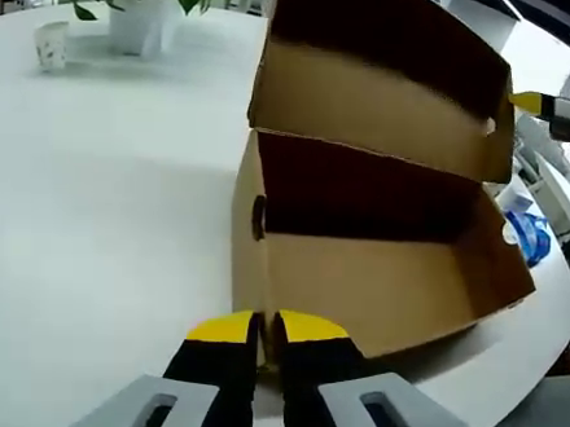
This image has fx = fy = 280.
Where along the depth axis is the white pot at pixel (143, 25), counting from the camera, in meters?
0.346
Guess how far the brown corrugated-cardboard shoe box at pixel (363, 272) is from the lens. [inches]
9.2
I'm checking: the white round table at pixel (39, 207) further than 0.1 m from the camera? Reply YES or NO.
YES.
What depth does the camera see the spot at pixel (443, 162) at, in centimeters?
27.0
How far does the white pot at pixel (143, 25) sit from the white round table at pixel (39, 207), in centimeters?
36.7
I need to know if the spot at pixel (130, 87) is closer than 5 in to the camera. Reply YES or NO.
NO.
